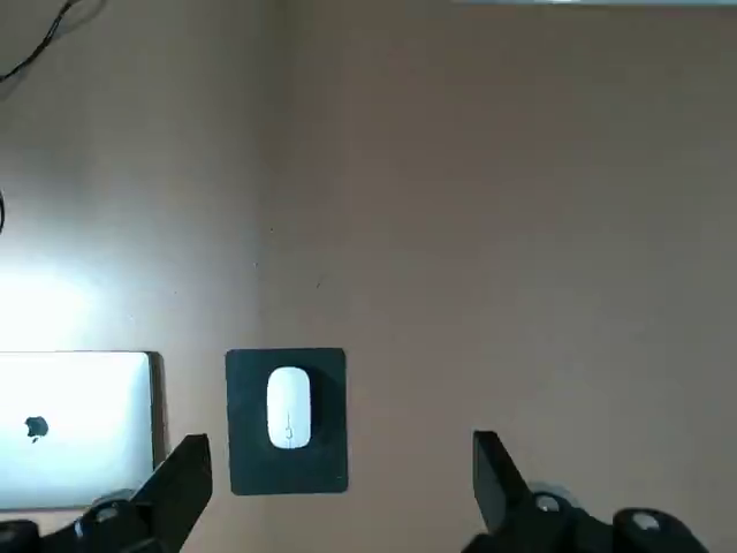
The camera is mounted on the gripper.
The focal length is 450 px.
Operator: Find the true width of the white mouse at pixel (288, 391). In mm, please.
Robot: ~56 millimeters
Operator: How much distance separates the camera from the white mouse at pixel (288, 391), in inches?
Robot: ~22.9 inches
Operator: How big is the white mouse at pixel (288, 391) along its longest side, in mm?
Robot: ~110 millimeters
